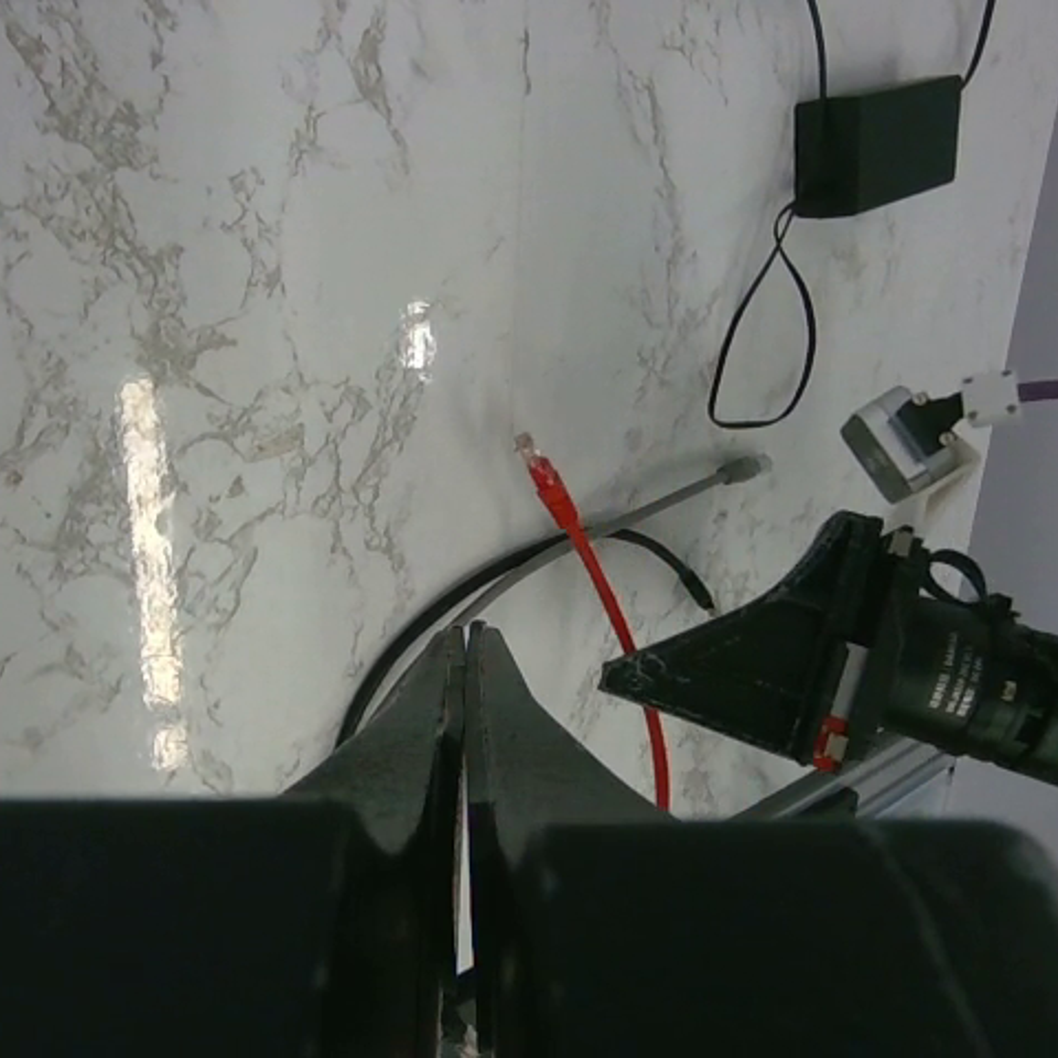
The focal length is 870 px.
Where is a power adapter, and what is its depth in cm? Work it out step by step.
Pixel: (873, 148)
Opposite edges: (870, 94), (889, 204)
Apparent span = √((889 − 870)² + (204 − 94)²) = 112 px
Actual span ≈ 5.8 cm
Depth = focal length × actual span / apparent span = 870 × 5.8 / 112 = 45.1 cm
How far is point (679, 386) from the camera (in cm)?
45.1
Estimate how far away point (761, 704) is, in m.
0.343
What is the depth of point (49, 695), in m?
0.293
